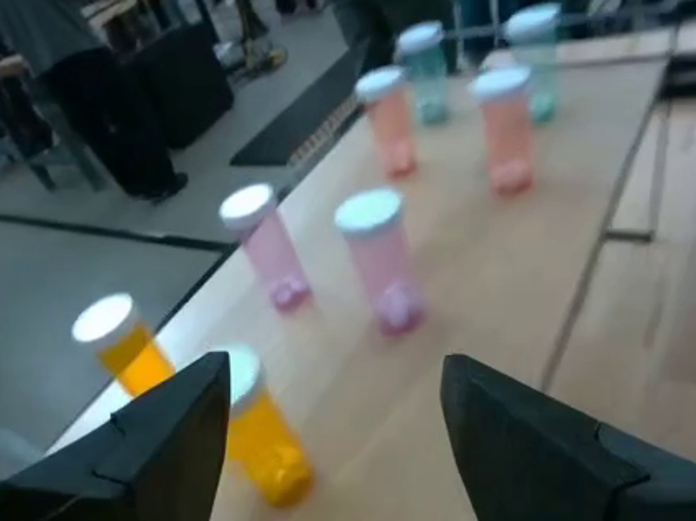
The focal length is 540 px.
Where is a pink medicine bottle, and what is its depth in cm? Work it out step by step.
Location: (501, 86)
Edges: (498, 69), (505, 195)
Size in the image = √((505 - 498)² + (195 - 69)²) = 126 px
Real size ≈ 6.6 cm
Depth = focal length × real size / size in the image = 540 × 6.6 / 126 = 28.3 cm
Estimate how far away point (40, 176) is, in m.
3.54
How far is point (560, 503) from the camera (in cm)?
6.9
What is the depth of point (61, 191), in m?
3.44
